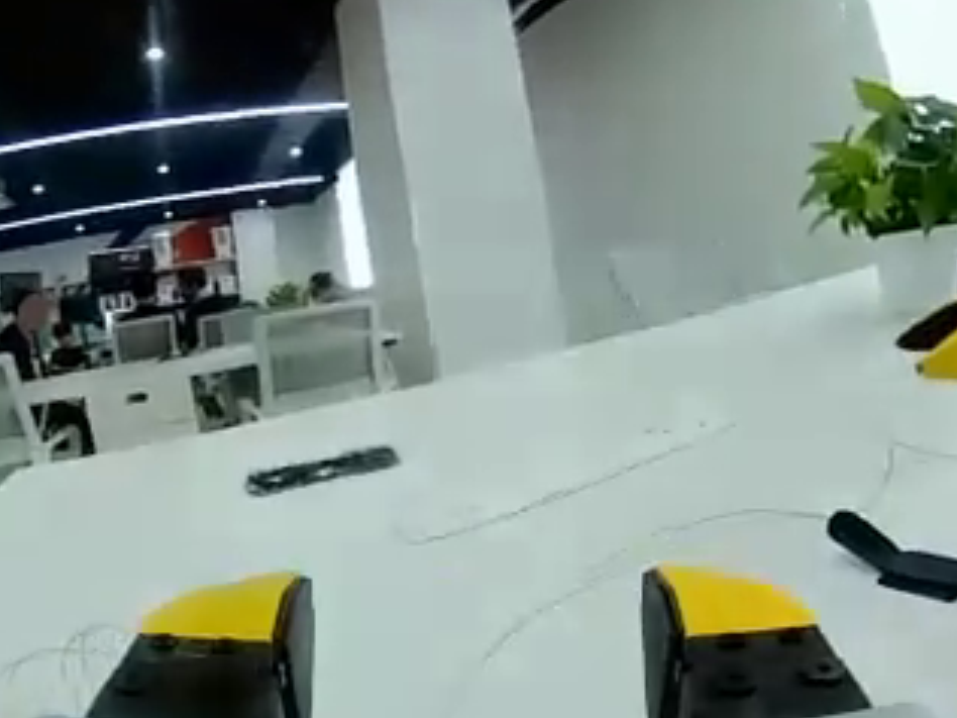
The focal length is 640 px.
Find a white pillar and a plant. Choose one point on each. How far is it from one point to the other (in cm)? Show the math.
White pillar: at (437, 92), depth ≈ 279.1 cm
Plant: at (900, 177), depth ≈ 74.0 cm
Gap in the image plane ≈ 101.8 cm
Depth gap = 279.1 − 74.0 = 205.1 cm
Distance = √(gap in the image plane² + depth gap²) = √(101.8² + 205.1²) = 229.0 cm
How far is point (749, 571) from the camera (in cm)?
28.1
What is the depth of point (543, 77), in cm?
383.7
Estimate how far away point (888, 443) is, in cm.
38.3
